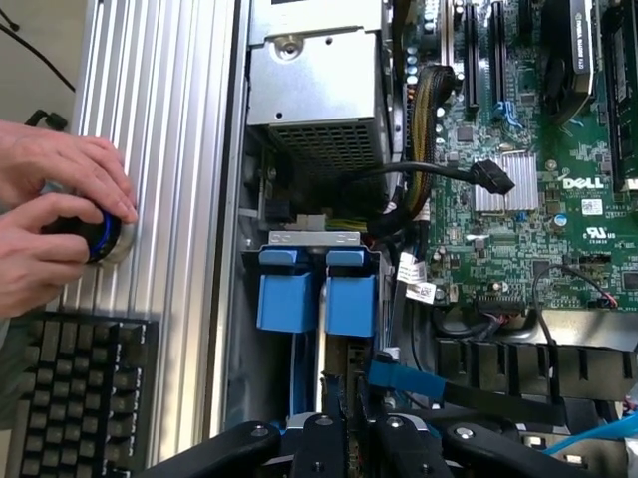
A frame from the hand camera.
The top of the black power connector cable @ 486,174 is 10.2 centimetres above the table.
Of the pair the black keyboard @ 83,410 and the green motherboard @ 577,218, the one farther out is the black keyboard.
